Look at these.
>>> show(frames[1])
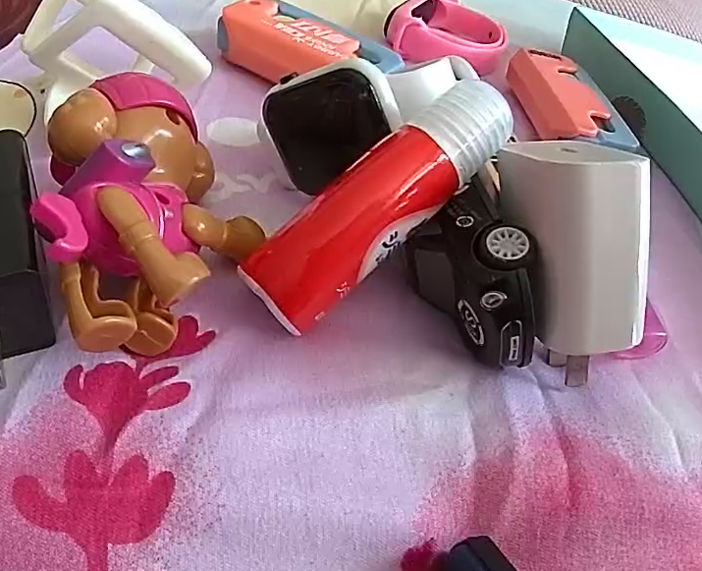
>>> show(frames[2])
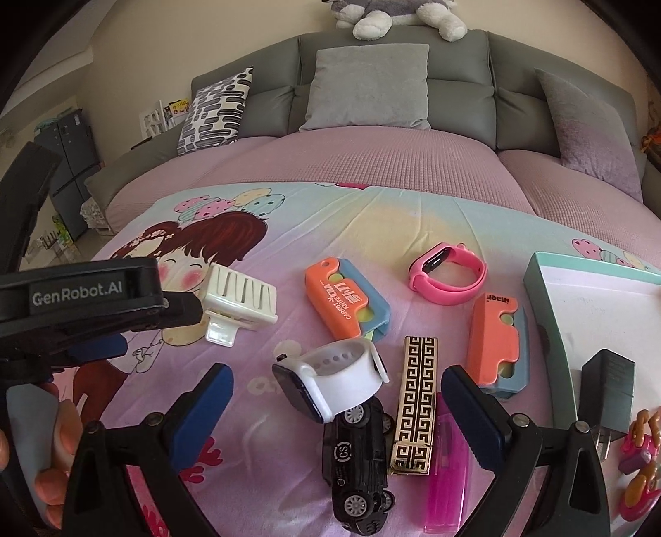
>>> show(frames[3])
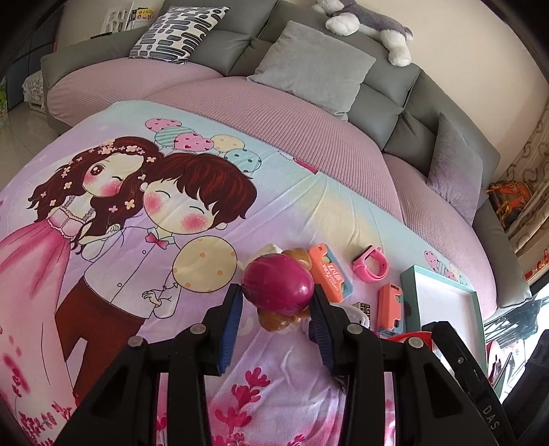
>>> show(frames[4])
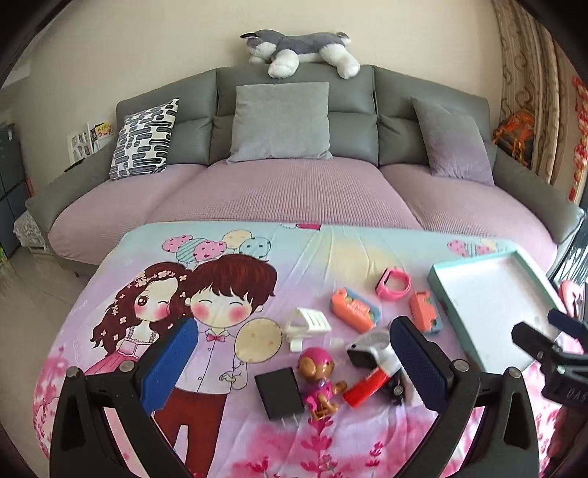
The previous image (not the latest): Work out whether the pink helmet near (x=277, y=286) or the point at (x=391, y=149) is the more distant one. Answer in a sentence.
I'd go with the point at (x=391, y=149).

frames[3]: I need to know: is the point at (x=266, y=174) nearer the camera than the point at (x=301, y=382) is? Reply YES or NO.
NO

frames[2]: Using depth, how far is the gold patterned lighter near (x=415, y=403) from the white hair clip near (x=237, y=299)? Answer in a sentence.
They're about 0.118m apart.

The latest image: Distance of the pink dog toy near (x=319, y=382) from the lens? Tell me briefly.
About 0.193m from the camera.

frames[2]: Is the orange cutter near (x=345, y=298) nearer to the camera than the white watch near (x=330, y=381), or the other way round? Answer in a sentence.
The white watch is in front.

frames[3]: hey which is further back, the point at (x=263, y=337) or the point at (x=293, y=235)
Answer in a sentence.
The point at (x=293, y=235) is more distant.

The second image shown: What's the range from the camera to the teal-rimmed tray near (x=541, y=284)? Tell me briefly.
Somewhere near 0.136m.

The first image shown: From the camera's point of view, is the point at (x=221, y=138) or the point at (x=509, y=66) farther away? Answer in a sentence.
The point at (x=509, y=66) is farther.

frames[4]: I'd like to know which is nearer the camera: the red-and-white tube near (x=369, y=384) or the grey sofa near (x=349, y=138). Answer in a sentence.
The red-and-white tube is in front.

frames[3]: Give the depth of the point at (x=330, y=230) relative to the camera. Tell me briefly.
Depth: 0.289m.

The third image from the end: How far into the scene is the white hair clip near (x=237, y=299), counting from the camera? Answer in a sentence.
That's 0.148m.

